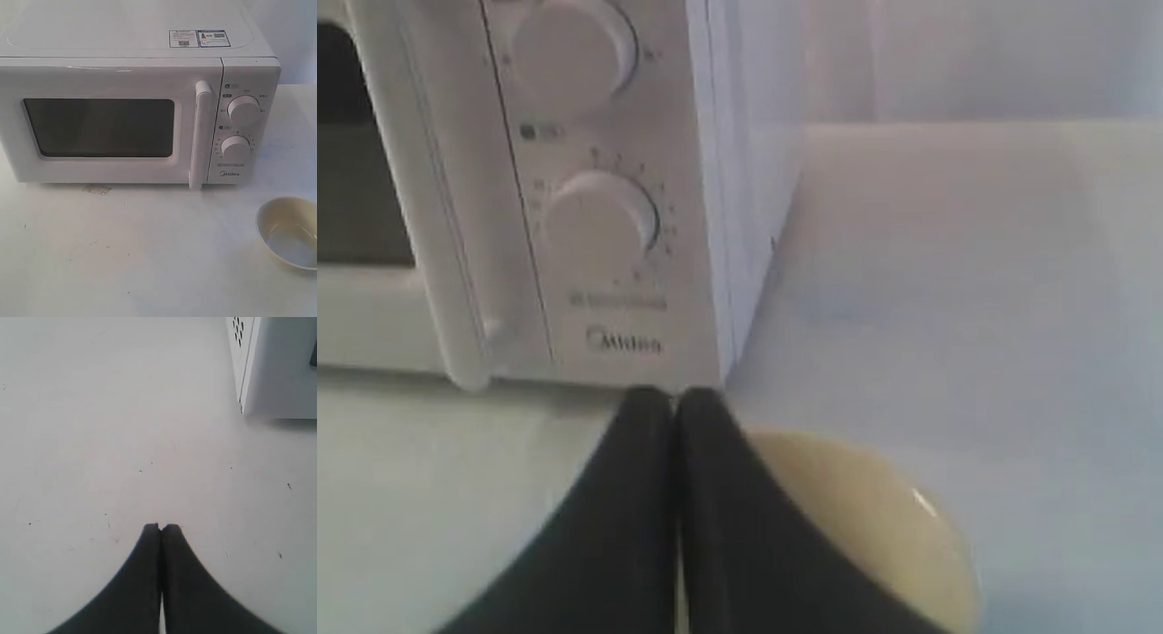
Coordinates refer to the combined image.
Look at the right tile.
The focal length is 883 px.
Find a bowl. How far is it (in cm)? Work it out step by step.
Location: (877, 545)
Edges: (765, 430), (980, 600)
Size in the image = √((980 − 765)² + (600 − 430)²) = 274 px
Actual size ≈ 9.0 cm
Distance = focal length × actual size / size in the image = 883 × 9.0 / 274 = 29.0 cm
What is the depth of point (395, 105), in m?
0.344
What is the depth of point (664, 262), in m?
0.380
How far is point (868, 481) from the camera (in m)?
0.314
